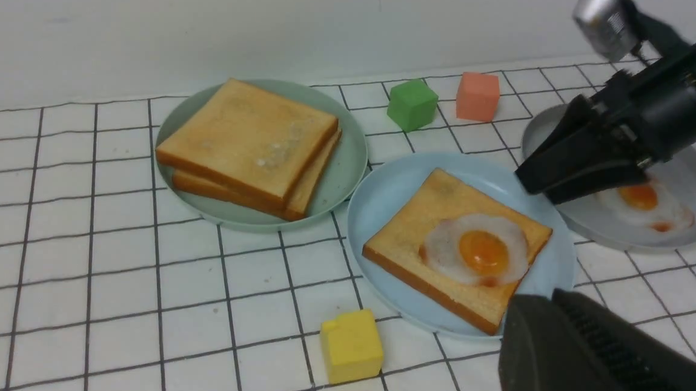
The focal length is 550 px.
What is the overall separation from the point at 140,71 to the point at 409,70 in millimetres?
287

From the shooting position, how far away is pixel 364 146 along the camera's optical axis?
0.51m

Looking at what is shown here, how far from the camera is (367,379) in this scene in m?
0.38

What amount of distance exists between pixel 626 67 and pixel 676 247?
28.8cm

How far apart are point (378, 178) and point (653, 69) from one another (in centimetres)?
22.2

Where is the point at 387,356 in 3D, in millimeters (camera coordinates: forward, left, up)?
(391, -28, -115)

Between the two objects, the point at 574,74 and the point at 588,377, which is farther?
the point at 574,74

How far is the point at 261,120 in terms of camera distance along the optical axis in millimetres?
493

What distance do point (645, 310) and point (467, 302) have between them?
0.502 ft

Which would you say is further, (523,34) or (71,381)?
(523,34)

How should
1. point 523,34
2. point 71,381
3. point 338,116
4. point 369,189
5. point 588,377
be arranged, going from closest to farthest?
point 588,377, point 71,381, point 369,189, point 338,116, point 523,34

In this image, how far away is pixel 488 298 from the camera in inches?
16.09

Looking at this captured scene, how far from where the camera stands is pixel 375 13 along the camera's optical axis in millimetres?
553

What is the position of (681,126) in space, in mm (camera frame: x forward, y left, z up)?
(358, -214, 45)

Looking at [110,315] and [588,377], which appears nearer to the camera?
[588,377]

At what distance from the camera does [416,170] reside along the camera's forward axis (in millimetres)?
505

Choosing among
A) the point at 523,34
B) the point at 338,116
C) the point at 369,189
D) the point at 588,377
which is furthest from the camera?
the point at 523,34

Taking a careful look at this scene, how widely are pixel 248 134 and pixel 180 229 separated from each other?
10.2 cm

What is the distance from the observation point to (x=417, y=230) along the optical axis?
446 mm

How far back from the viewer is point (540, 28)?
62.3cm

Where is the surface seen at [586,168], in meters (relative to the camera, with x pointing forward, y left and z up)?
(0.403, -0.173, 0.020)

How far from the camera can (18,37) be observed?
477mm

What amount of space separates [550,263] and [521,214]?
0.05 m
